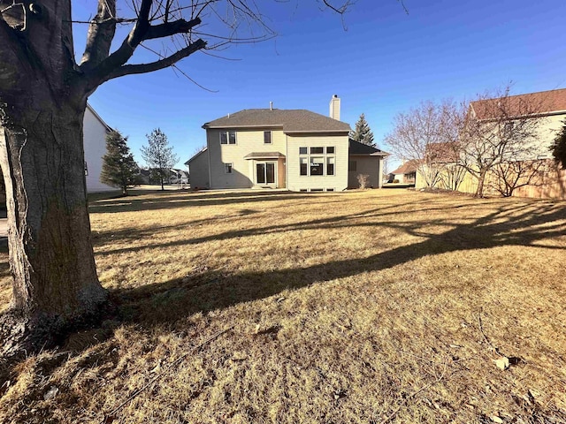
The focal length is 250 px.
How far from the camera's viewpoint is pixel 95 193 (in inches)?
821

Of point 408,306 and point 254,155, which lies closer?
point 408,306

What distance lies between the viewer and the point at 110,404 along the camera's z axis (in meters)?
1.52

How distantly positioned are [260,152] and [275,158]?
65.6 inches

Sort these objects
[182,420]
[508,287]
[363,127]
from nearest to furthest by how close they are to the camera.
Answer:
[182,420], [508,287], [363,127]

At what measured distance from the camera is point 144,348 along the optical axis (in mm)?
2016

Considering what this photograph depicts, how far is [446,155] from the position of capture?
15258mm

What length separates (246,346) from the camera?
2.03m

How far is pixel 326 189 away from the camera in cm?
1791

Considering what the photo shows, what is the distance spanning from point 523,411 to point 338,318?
1304 millimetres

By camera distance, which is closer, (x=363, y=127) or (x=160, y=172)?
(x=160, y=172)

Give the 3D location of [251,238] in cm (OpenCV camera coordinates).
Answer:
(-67, 56, 530)

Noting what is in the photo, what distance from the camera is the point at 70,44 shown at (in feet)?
7.30

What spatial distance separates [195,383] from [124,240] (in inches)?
183

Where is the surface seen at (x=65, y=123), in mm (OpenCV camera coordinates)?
(-1856, -757, 2104)

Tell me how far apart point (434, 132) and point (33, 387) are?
20.1 meters

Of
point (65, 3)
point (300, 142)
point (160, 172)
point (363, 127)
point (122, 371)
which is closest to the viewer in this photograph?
point (122, 371)

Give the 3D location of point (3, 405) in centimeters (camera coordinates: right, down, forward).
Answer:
(-167, 115, 148)

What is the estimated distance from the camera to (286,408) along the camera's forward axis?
148cm

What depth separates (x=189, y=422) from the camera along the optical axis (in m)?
1.39

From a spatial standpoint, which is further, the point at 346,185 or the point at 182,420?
the point at 346,185

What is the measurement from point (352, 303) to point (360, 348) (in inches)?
28.2

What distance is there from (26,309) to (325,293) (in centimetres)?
277
